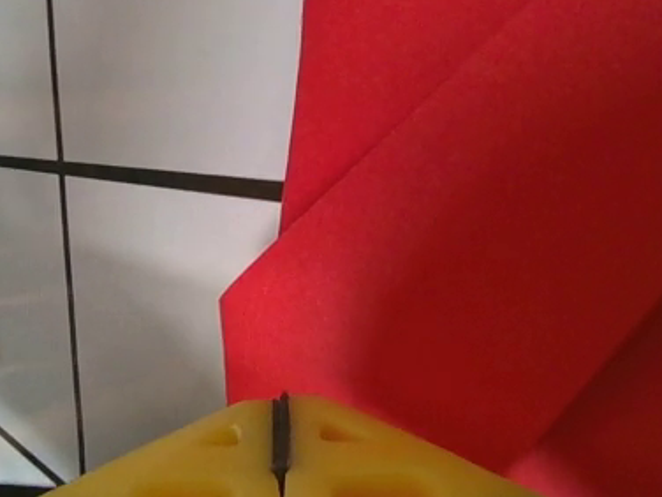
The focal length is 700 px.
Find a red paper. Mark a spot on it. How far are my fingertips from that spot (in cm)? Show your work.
Where the fingertips would meet: pixel (282, 438), depth: about 9.3 cm
Red paper: pixel (469, 275), depth: about 9.2 cm
Ahead = object depth - fingertip depth = 9.2 - 9.3 = -0.1 cm
Right of the fingertips: about 2.5 cm
Down from the fingertips: about -2.2 cm
Distance = sqrt(ahead^2 + right^2 + down^2) = sqrt((-0.1)^2 + 2.5^2 + (-2.2)^2) = 3.3 cm
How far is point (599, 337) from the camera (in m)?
0.081
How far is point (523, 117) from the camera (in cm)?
8.5
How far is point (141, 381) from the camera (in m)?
0.172
